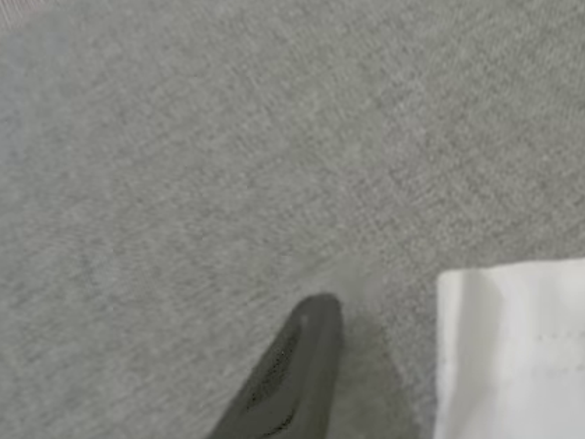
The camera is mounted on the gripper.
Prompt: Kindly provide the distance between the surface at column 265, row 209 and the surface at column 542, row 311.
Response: 4.9 cm

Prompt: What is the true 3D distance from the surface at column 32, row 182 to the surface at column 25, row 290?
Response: 2.1 cm

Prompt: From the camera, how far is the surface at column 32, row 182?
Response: 13.8 cm

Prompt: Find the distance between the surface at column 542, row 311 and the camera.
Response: 9.8 cm

